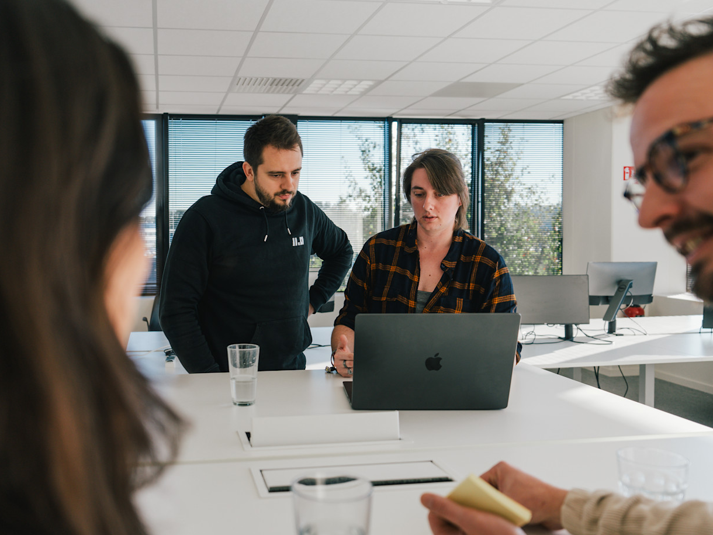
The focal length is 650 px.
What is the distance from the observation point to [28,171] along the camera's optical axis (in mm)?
367

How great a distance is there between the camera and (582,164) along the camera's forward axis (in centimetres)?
687

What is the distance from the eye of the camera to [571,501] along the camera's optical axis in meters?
0.92

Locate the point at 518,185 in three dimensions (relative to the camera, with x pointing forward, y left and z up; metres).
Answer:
(7.19, -1.79, 0.91)

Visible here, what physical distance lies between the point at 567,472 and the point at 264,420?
0.60 metres

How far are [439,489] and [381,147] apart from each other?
6085 mm

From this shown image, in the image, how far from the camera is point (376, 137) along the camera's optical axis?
694 cm

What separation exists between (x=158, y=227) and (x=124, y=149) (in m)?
6.46

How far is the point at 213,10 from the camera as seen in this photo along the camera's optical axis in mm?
3688

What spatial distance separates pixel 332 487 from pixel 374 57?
4310mm

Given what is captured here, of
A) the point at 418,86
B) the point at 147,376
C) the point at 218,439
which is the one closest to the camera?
the point at 147,376

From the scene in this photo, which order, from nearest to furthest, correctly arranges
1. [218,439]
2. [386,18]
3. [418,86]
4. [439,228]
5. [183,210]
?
1. [218,439]
2. [439,228]
3. [386,18]
4. [418,86]
5. [183,210]

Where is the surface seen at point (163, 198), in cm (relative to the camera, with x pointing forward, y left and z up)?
(659, 195, 70)

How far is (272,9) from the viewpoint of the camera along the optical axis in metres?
3.71

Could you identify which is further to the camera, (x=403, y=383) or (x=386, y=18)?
(x=386, y=18)

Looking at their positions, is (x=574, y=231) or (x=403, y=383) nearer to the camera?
(x=403, y=383)

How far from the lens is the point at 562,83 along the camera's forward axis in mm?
5459

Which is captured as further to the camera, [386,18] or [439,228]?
[386,18]

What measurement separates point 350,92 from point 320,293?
337 cm

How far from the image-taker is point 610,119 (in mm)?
1220

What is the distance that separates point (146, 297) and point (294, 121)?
234 centimetres

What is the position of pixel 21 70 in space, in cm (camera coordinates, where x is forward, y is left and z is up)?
(37, 19, 11)

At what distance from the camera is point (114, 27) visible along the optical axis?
395cm
